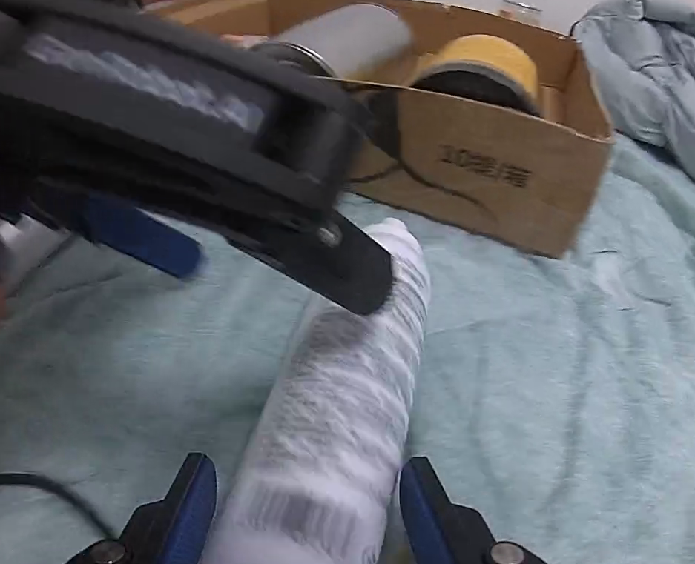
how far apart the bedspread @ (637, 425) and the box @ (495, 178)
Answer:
Roughly 0.136 meters
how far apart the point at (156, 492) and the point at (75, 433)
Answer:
Roughly 0.042 meters
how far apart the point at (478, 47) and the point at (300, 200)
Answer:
Roughly 0.239 meters
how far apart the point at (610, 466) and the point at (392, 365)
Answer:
Roughly 0.107 meters
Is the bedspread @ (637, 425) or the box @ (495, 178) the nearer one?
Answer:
The bedspread
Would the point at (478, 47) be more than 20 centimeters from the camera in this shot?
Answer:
Yes
